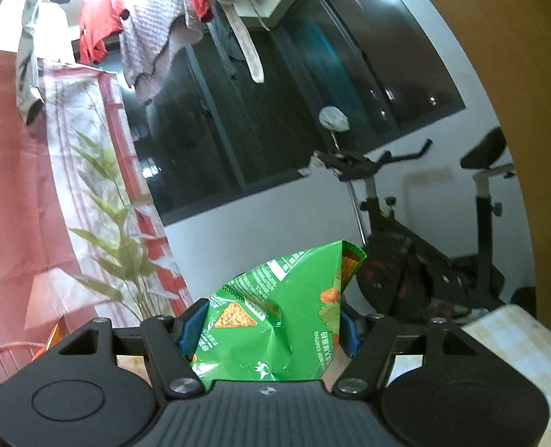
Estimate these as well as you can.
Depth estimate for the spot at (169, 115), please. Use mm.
Maybe 1522 millimeters.
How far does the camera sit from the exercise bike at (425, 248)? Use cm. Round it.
It's 113 centimeters away.
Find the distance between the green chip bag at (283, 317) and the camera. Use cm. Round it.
I'd say 11 centimeters.
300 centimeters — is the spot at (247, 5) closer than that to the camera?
Yes.
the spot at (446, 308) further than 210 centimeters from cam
No.
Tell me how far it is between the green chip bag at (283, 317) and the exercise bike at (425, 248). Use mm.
1215 millimeters
